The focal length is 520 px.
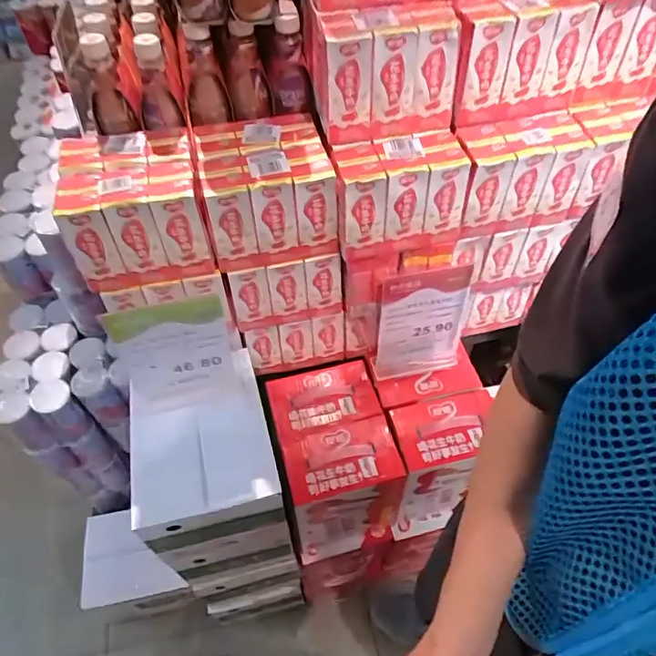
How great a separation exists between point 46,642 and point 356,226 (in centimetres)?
118.4

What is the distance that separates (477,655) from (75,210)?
59.8 centimetres

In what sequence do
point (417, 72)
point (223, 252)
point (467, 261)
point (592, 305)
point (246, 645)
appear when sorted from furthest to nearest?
1. point (246, 645)
2. point (467, 261)
3. point (223, 252)
4. point (417, 72)
5. point (592, 305)

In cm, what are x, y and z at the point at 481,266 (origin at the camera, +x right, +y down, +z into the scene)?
(24.2, -9.7, 81.8)

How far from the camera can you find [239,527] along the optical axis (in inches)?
29.95

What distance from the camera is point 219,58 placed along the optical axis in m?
0.669

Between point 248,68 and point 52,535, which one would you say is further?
point 52,535

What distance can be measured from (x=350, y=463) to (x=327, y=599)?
60.3 cm

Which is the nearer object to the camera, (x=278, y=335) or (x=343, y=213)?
(x=343, y=213)

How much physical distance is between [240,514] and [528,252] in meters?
0.588

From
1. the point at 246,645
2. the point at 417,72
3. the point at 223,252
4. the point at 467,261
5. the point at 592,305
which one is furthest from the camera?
the point at 246,645

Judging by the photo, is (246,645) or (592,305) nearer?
(592,305)

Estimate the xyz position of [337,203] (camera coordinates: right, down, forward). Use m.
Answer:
(0.012, -0.162, 0.676)

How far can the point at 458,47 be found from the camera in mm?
630

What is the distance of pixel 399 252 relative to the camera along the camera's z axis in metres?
0.757

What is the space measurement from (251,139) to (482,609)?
0.594 metres

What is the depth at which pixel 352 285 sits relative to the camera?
2.606 feet

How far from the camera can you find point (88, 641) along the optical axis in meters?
1.186

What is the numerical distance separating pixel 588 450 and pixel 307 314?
57.1 centimetres

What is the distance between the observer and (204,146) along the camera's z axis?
0.687m

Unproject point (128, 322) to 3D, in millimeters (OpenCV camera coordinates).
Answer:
(-242, -7, 632)

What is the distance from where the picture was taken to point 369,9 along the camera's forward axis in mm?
621

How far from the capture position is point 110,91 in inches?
25.77
